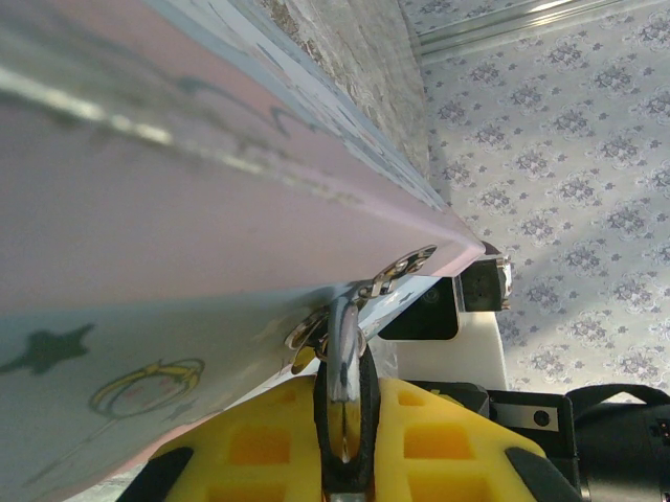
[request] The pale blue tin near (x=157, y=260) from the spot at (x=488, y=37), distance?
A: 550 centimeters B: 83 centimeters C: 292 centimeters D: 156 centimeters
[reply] B: 83 centimeters
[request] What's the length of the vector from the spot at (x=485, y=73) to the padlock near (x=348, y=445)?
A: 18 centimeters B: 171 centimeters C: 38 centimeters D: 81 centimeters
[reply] D: 81 centimeters
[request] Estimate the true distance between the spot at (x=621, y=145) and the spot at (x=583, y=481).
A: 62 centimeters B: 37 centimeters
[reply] A: 62 centimeters
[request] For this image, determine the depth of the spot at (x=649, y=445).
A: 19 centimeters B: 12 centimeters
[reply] A: 19 centimeters
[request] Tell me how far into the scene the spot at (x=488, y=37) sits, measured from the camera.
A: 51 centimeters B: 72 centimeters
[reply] B: 72 centimeters
